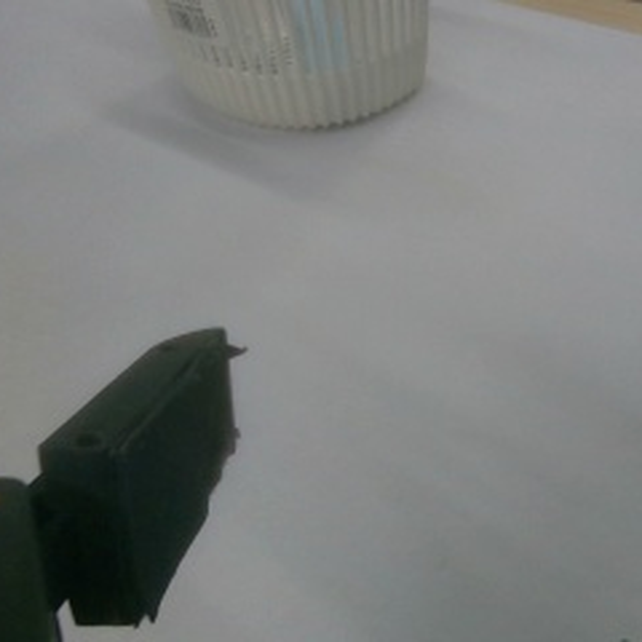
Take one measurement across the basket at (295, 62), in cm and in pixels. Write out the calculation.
True size: about 12.8 cm
Opposite edges: (177, 64), (426, 64)
Size in pixels = 426 - 177 = 249 px
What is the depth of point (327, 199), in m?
0.263
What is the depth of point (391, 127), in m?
0.300
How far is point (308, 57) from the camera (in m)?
0.269
